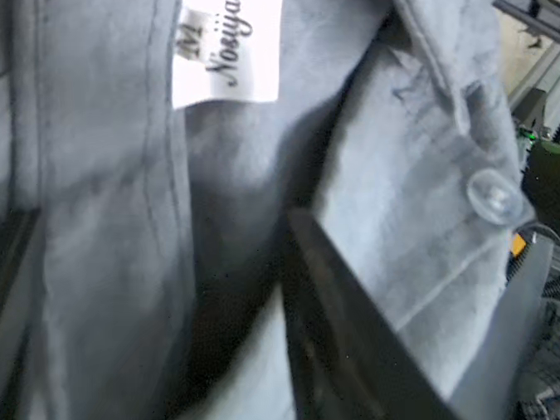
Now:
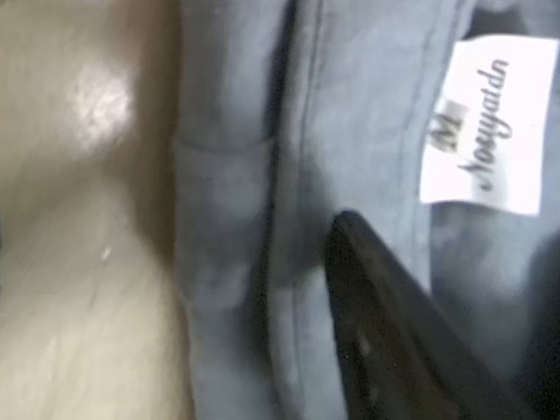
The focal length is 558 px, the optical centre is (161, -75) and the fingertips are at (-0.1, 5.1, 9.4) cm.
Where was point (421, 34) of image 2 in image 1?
out of view
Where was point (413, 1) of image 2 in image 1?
out of view
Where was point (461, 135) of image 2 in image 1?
[203, 41]
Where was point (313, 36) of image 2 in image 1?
out of view
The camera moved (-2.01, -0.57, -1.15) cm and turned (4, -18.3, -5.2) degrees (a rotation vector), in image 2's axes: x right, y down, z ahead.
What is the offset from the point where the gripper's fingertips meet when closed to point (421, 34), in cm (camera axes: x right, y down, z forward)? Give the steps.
In image 1: out of view, so can't triangulate
Estimated depth ≈ 8.9 cm
Right of the camera = (x − centre x) × depth / focal length = (421 − 161) × 8.9 / 558 = 4.1 cm
Down from the camera = (y − centre y) × depth / focal length = (34 − (-75)) × 8.9 / 558 = 1.7 cm
From the fingertips = (right, down, depth) − fingertips = (4.1, 1.7, 8.9) − (-0.1, 5.1, 9.4) = (4.2, -3.4, -0.5) cm
Would closing now pinch that exact spot? no
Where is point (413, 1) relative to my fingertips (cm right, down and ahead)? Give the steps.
In image 1: out of view, so can't triangulate
Estimated depth ≈ 8.8 cm
Right of the camera = (x − centre x) × depth / focal length = (413 − 161) × 8.8 / 558 = 4.0 cm
Down from the camera = (y − centre y) × depth / focal length = (1 − (-75)) × 8.8 / 558 = 1.2 cm
From the fingertips = (right, down, depth) − fingertips = (4.0, 1.2, 8.8) − (-0.1, 5.1, 9.4) = (4.1, -3.9, -0.6) cm
Would closing now pinch that exact spot? no
